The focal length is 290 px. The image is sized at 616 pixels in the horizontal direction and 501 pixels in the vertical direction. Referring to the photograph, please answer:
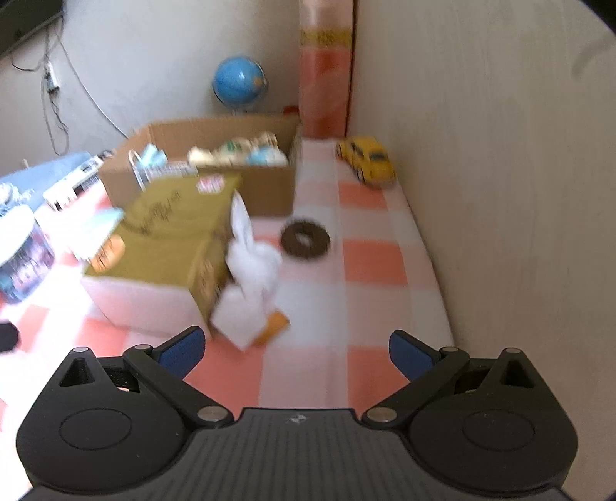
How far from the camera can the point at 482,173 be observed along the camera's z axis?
0.169m

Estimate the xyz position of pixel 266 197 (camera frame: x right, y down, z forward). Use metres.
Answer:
(-0.033, -0.064, 0.271)

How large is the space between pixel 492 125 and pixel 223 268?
22.2cm

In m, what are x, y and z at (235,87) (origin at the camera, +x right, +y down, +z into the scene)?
(-0.232, -0.634, 0.869)

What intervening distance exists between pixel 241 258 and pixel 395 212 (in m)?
0.185

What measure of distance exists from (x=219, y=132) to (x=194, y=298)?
0.910ft

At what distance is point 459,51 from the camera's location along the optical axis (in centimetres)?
16.5

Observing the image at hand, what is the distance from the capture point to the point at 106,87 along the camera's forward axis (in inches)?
37.29

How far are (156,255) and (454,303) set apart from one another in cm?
22.3

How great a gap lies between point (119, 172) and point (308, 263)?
22.4cm

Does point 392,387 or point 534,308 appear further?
point 392,387

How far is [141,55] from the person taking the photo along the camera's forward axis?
0.874 meters

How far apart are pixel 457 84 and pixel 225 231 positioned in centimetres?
23.2

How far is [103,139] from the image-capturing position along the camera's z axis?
3.766 feet

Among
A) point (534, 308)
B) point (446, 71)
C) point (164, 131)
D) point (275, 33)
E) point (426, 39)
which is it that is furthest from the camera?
point (275, 33)

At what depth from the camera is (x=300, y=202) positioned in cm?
31.1

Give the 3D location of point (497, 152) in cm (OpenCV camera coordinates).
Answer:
(13.1, -7.4, 14.7)

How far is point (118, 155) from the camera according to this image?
28.3cm

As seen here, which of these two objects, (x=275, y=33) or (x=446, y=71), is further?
(x=275, y=33)

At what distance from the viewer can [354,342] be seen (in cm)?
19.3

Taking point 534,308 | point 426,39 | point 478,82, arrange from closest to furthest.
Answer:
point 534,308
point 478,82
point 426,39

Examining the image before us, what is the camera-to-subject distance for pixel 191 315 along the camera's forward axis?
170mm

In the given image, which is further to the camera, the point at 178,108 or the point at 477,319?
the point at 178,108
